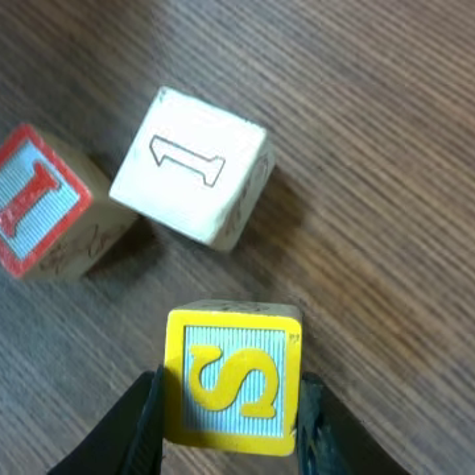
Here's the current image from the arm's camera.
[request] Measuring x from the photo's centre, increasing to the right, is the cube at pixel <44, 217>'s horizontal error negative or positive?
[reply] Negative
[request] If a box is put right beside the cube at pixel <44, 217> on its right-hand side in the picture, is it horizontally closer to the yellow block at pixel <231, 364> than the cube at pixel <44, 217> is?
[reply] Yes
